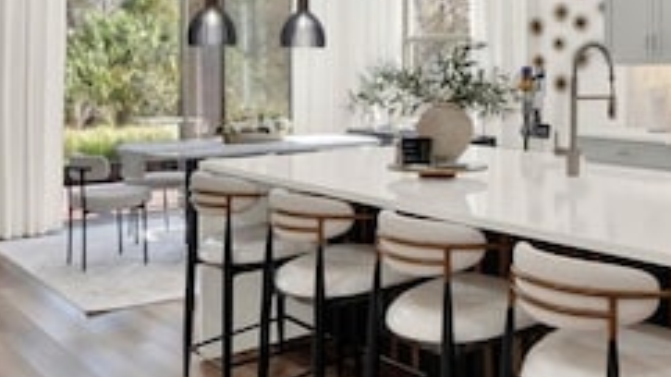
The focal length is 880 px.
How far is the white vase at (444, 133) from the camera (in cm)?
373.6
